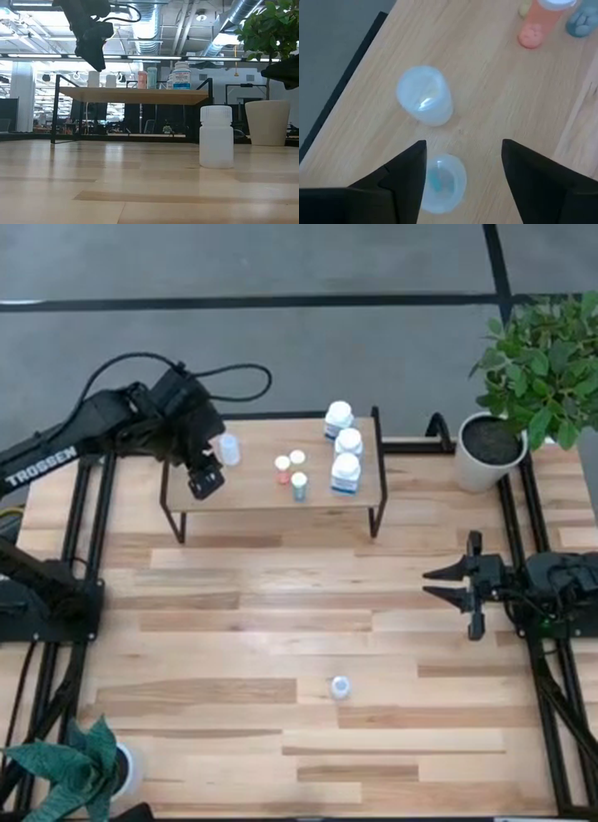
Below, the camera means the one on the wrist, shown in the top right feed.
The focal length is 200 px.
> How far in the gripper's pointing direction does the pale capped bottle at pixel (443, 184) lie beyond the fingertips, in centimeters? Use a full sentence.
Measured along the approach axis, the fingertips are short of the pale capped bottle at pixel (443, 184) by 4.1 cm.
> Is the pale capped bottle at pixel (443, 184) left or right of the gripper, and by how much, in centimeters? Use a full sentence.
The TCP must translate sideways to align with the pale capped bottle at pixel (443, 184), by 1.2 cm left.
